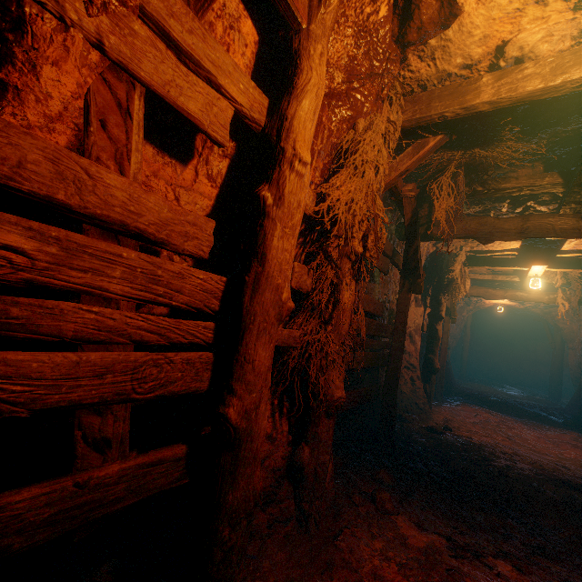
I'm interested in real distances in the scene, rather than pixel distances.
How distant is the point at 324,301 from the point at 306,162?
1202 mm

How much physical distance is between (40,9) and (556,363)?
68.0 feet

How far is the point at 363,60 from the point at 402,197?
187 cm

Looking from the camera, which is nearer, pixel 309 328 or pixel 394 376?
pixel 309 328

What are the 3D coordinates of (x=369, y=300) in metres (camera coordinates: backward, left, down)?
(-4.14, -1.12, 0.14)

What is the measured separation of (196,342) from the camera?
68.5 inches

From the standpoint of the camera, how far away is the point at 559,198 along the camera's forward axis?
14.5 feet

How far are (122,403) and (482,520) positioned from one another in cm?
423

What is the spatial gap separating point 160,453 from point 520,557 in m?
3.44

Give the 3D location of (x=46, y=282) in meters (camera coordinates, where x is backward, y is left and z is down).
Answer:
(-1.13, 0.95, -0.03)

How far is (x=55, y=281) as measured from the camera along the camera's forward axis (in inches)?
45.3

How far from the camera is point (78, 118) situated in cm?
127

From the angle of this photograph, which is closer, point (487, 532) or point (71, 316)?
point (71, 316)

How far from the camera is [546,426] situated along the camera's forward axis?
27.1 feet

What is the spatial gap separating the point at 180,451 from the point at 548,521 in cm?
453

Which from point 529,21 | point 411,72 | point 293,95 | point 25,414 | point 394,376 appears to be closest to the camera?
point 25,414

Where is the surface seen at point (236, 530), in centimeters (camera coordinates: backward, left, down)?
(-175, 32, 144)

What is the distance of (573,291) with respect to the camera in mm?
7891

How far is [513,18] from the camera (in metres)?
2.30

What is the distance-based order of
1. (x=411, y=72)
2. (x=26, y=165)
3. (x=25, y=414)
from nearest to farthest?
(x=26, y=165) → (x=25, y=414) → (x=411, y=72)

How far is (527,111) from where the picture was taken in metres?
3.03

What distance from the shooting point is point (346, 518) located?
2.79 meters

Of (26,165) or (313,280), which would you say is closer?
(26,165)
